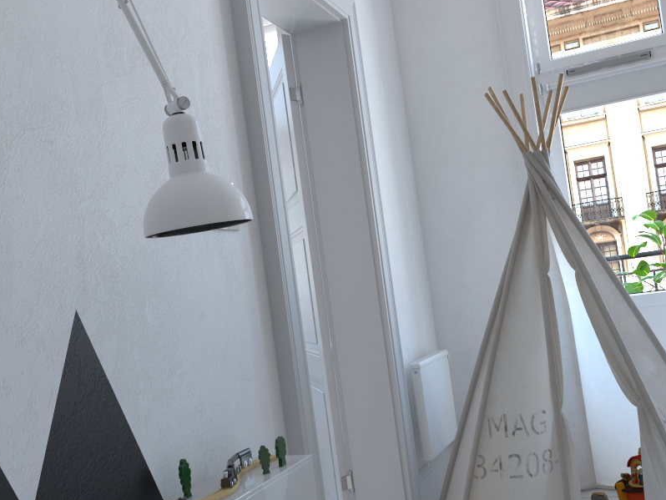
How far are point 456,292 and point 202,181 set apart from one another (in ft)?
7.90

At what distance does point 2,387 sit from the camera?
1.21 metres

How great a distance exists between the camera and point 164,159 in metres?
1.72

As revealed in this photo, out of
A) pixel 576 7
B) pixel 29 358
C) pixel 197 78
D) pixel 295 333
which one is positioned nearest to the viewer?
pixel 29 358

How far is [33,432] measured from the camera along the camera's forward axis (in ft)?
4.10

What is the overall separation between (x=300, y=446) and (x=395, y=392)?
33.6 inches

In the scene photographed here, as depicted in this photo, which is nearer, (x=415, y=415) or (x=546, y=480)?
(x=546, y=480)

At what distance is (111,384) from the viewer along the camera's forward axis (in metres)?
1.44

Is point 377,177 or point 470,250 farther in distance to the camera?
point 470,250

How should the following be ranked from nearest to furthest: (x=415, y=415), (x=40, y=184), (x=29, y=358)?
(x=29, y=358) < (x=40, y=184) < (x=415, y=415)

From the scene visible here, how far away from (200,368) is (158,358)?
16 centimetres

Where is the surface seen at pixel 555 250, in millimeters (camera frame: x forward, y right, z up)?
(2809, 849, -3)

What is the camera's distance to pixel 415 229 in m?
3.52

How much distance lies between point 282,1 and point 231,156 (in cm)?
90

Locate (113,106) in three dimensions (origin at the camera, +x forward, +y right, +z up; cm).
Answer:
(158, -46, 30)

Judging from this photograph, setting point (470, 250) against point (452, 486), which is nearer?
point (452, 486)

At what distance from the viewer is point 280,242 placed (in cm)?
209

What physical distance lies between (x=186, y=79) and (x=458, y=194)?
1959 millimetres

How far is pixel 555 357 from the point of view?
247 cm

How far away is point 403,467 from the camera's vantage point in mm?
2809

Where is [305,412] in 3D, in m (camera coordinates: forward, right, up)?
(2.08, -0.08, -0.46)

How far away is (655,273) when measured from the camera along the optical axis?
3.33 meters

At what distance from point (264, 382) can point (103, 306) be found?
64 cm
